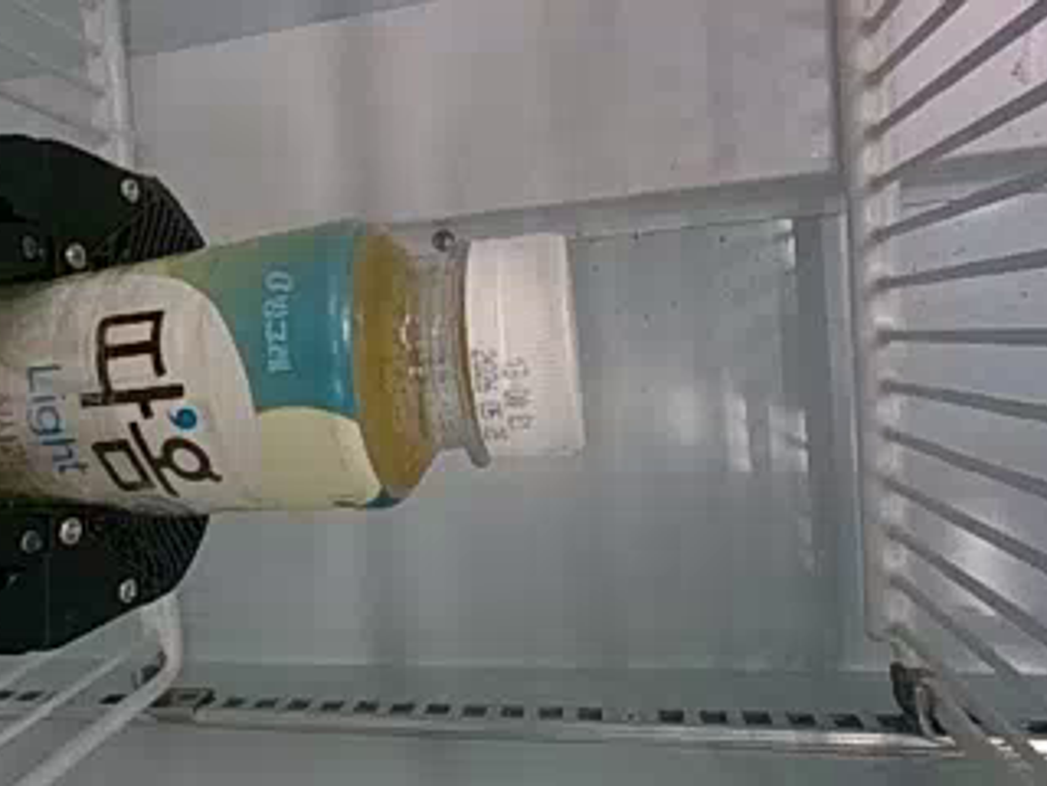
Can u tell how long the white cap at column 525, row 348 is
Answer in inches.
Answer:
1.4 in
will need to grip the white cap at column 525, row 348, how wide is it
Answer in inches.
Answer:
0.6 in
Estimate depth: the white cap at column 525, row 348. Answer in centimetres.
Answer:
11.1 cm
